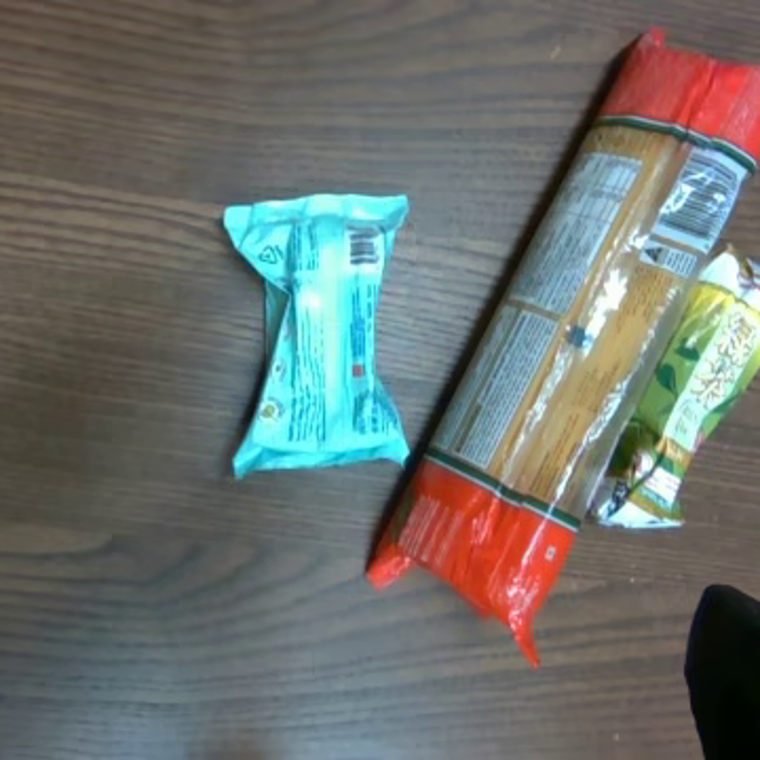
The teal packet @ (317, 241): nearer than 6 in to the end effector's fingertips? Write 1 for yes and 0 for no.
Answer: 0
